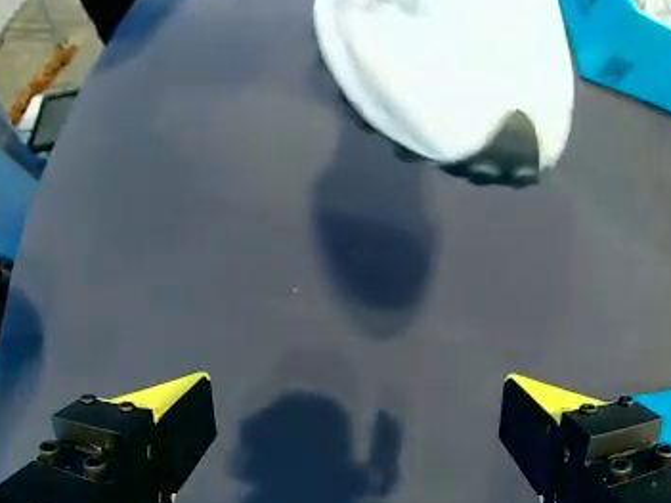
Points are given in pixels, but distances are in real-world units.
Measured point to point, point [123, 90] and point [576, 347] are twenty-two inches apart.
The range from the camera to point [597, 153] is sixteen inches.
Point [276, 197] lies at roughly fourteen inches from the camera.
Ranking point [454, 69] and point [576, 347] by depth, the farther comes out as point [576, 347].
The z-distance from the camera to point [260, 60] is sixteen inches.
